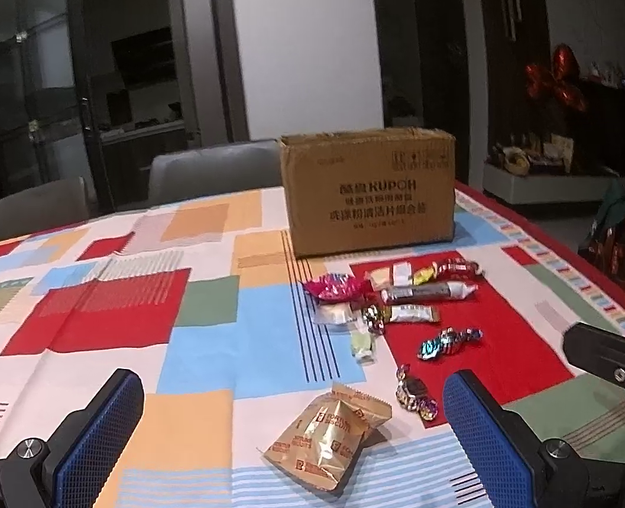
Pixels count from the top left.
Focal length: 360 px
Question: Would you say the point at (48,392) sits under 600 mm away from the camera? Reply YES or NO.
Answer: YES

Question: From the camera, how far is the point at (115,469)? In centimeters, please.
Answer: 20.5 cm

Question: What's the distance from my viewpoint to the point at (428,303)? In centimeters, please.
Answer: 37.7 cm

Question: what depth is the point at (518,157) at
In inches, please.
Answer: 83.2 in

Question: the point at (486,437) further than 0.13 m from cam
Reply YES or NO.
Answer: NO

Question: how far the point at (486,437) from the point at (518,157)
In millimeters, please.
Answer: 2540 mm

